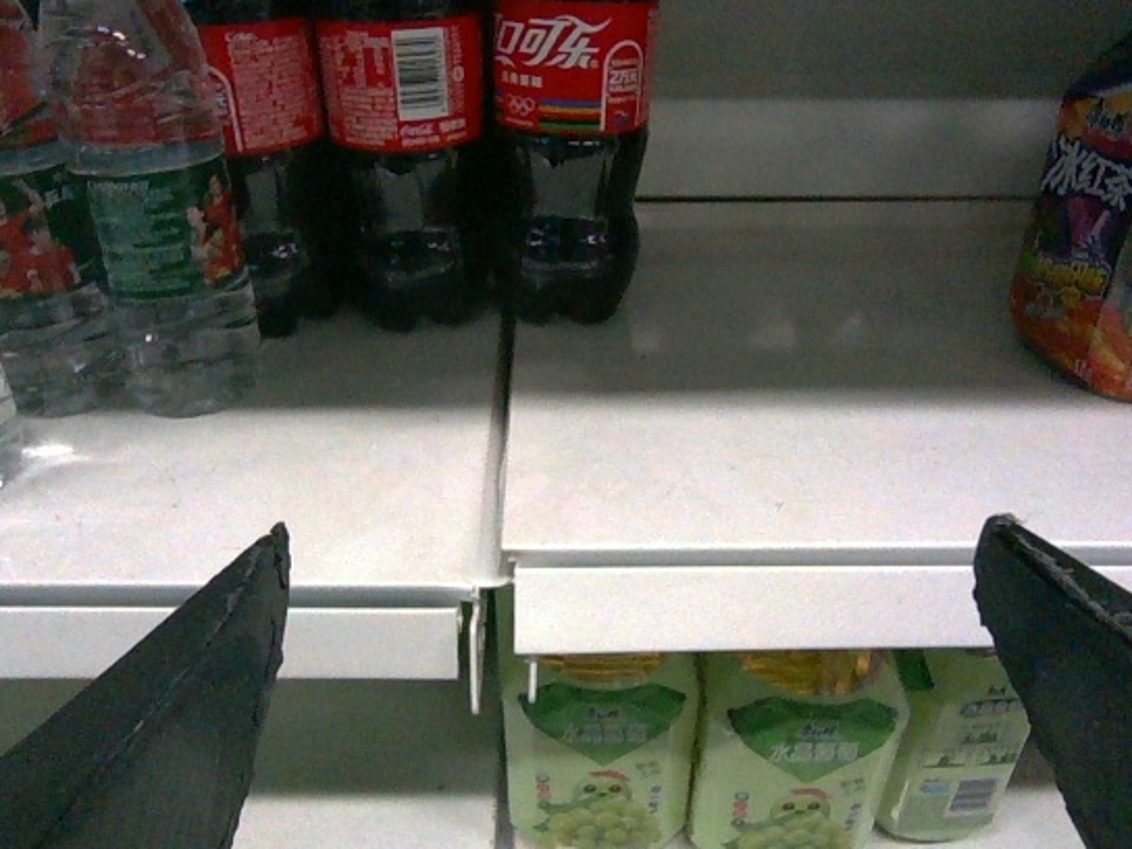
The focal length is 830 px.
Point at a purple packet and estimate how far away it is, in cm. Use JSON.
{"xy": [1114, 225], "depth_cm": 35.6}
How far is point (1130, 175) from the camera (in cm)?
34.7
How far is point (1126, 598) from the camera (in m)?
0.082
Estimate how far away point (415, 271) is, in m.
0.437
